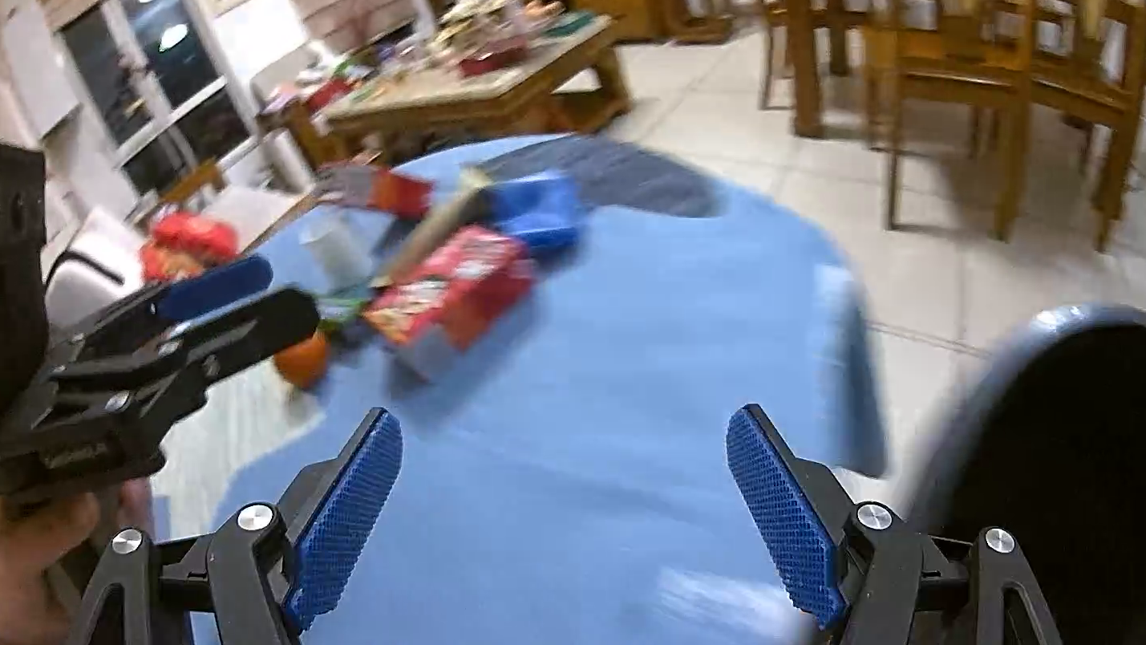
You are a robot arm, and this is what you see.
Which sits closer to the camera, the orange at (x=304, y=361) or the red box at (x=370, y=187), in this frame? Tell me briefly. -> I'd say the orange.
Can you estimate how long the red carton at (x=455, y=295) is? Tell me briefly. -> About 0.095 meters, I think.
Estimate how far from the lens the red carton at (x=455, y=295) is. Tell me briefly. -> About 0.272 meters.
What is the true 3D distance from the red carton at (x=455, y=295) to the orange at (x=304, y=361)? Tell me briefly. -> Close to 0.116 meters.
